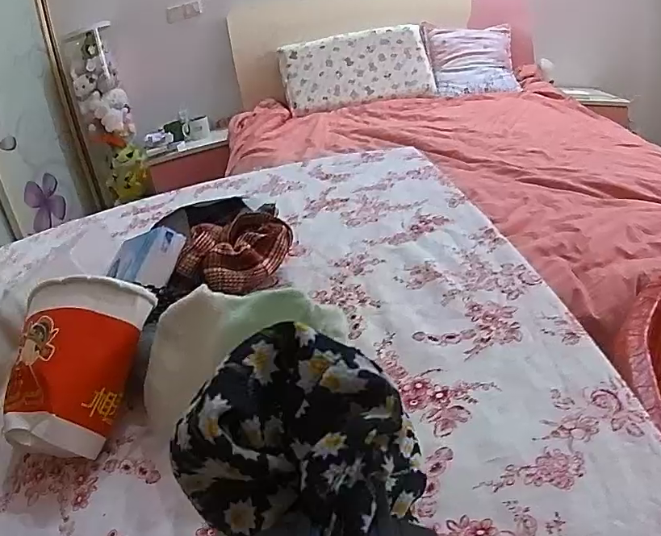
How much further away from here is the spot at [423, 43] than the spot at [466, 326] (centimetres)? 196cm
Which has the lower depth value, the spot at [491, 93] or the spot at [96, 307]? The spot at [96, 307]
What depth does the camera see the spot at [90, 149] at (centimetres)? 234cm
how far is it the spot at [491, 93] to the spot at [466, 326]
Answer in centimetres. 216cm
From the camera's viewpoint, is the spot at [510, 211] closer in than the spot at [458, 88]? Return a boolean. True
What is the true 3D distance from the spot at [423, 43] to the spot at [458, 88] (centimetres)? 29cm
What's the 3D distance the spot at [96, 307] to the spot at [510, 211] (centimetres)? 93cm
